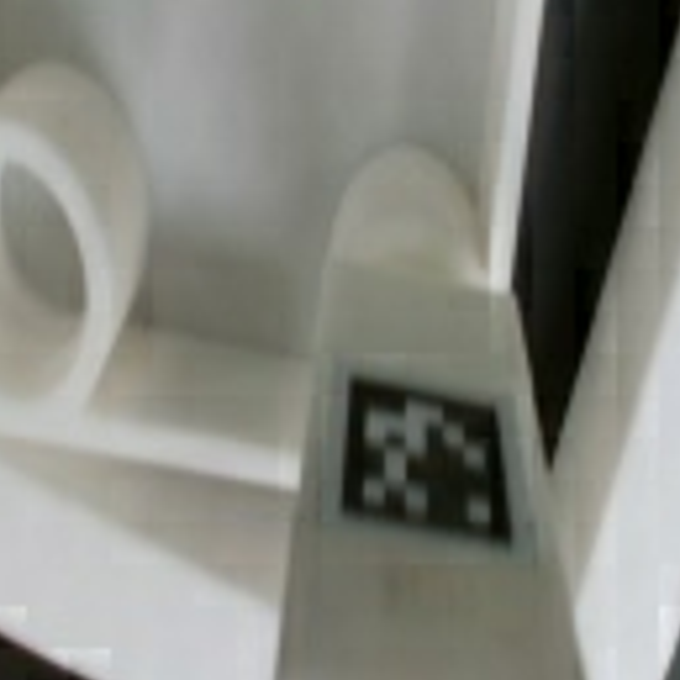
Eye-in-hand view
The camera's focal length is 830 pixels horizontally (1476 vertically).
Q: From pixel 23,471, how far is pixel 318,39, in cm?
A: About 7.0 cm.
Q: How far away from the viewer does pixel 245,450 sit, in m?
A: About 0.153 m.
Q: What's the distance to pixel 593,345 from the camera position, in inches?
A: About 6.6 in.
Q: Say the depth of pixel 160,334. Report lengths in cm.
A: About 17.2 cm.
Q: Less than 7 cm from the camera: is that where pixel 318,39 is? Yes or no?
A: No.
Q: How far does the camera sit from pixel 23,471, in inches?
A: About 6.1 in.
